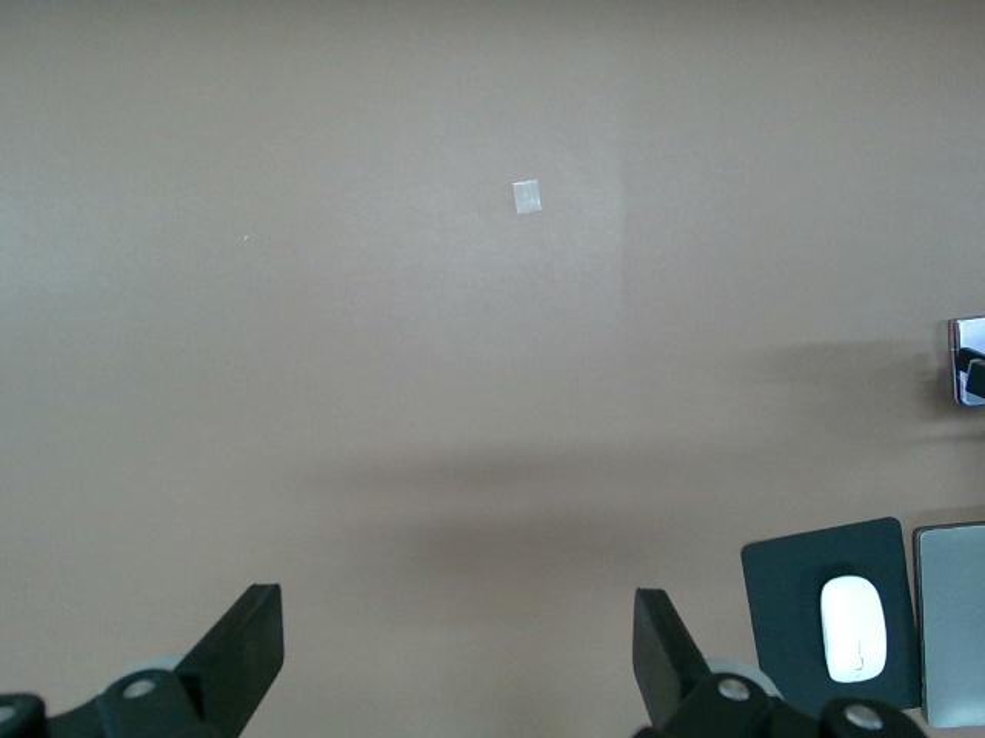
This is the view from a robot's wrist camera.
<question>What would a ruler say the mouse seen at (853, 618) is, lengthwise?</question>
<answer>11.2 centimetres end to end.</answer>
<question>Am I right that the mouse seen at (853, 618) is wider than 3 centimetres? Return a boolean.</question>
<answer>True</answer>
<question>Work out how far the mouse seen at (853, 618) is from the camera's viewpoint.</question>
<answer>Roughly 58.9 centimetres.</answer>
